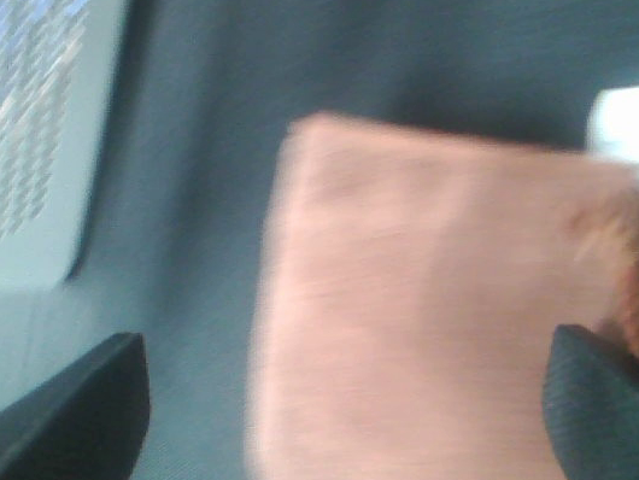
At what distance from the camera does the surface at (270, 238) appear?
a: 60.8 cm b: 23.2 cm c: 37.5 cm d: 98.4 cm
b
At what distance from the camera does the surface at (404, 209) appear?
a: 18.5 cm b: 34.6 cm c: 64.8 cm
a
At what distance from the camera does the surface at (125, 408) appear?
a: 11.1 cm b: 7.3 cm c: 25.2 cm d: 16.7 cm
a
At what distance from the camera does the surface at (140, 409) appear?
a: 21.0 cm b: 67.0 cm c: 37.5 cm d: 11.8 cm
d
